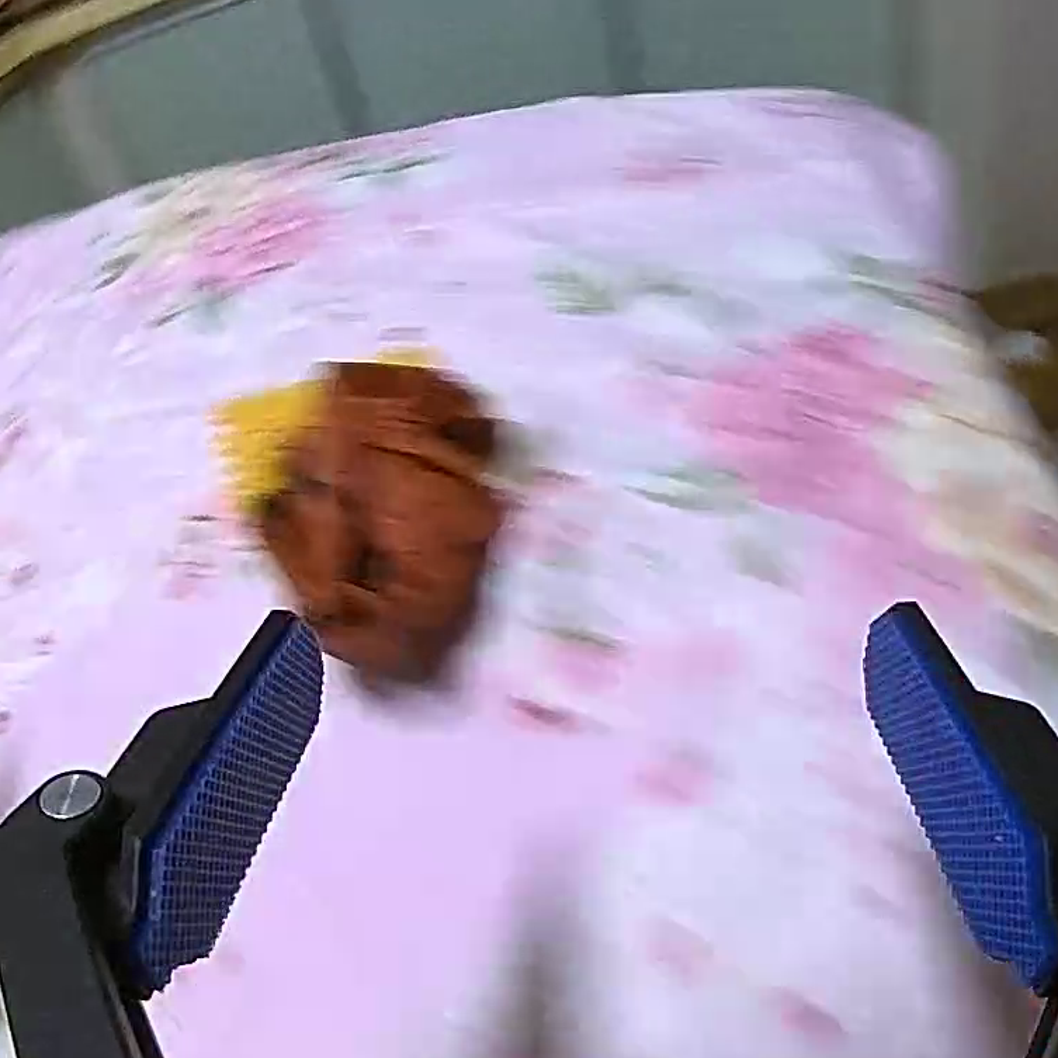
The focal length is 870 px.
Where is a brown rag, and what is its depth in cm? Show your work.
Location: (378, 530)
Edges: (288, 470), (485, 560)
Apparent size = √((485 − 288)² + (560 − 470)²) = 217 px
Real size ≈ 5.7 cm
Depth = focal length × real size / apparent size = 870 × 5.7 / 217 = 22.9 cm
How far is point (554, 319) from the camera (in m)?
0.323
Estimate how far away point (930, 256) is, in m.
0.329
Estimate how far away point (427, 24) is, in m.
0.998
